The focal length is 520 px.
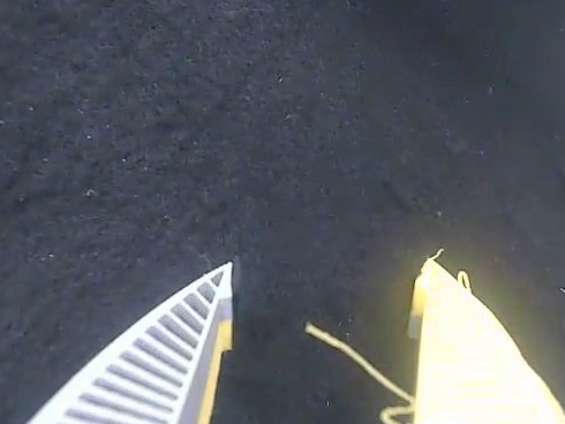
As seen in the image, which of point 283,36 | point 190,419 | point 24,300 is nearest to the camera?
point 190,419

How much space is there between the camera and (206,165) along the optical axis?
0.551 ft

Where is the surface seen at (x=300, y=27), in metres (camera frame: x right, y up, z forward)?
(0.007, 0.072, 0.203)

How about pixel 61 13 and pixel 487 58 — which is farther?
pixel 487 58

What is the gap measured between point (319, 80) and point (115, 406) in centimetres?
14.5

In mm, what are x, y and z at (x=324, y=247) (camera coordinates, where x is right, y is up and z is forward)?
(14, -12, 178)

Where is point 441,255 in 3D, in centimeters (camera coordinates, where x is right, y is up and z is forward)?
(6.0, -1.6, 19.8)

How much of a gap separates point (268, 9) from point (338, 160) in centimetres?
6.4

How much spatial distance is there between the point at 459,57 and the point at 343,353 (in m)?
0.149

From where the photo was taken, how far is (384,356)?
0.575 feet

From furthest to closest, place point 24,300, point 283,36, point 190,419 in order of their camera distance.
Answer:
point 283,36 → point 24,300 → point 190,419

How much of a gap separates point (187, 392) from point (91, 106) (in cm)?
10.0

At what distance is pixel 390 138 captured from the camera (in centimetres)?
20.6

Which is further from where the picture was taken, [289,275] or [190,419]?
[289,275]

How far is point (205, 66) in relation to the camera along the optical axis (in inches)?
7.05

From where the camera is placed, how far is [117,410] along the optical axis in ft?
0.283

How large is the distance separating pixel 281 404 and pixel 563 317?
0.430 ft

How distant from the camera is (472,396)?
0.089 m

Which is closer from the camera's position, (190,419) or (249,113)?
(190,419)

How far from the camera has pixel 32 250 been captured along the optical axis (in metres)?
0.139

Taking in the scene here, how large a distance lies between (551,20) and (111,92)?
0.245m

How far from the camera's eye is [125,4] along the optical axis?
0.567ft

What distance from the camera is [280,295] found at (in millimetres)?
166
